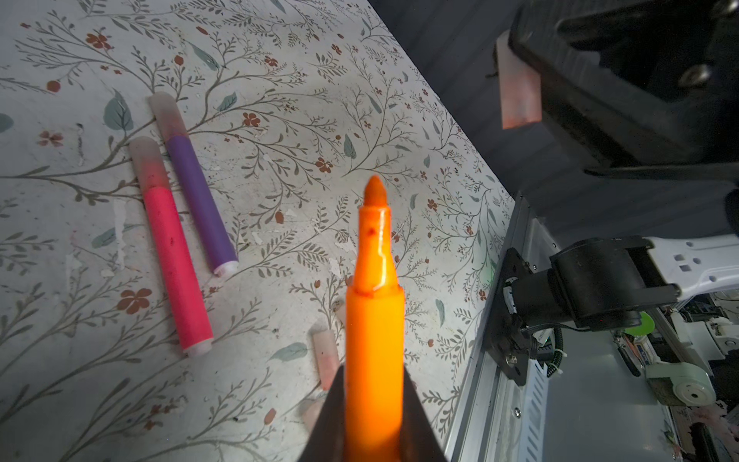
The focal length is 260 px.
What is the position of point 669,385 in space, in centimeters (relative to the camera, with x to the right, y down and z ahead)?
(63.1, 30.3, 54.5)

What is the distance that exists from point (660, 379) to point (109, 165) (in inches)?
37.19

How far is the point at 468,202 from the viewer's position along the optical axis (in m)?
0.42

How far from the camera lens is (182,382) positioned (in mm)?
143

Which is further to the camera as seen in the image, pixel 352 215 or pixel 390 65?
pixel 390 65

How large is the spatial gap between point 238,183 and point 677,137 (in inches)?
9.57

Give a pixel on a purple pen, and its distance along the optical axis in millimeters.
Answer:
(198, 204), 173 millimeters

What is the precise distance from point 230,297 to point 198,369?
0.04 meters

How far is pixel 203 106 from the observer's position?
0.21 meters

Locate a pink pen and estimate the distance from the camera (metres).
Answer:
(172, 256), 0.152 metres

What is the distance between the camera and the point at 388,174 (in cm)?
32.6

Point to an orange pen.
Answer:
(373,320)

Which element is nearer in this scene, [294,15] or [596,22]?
[596,22]

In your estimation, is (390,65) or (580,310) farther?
(390,65)

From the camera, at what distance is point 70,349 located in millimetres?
124

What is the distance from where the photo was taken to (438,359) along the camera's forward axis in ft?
0.84

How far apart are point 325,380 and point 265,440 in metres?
0.04

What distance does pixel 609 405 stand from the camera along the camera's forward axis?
0.42m

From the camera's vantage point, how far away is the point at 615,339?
554mm

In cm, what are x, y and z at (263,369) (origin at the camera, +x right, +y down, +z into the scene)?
(-6.9, 8.3, 16.7)
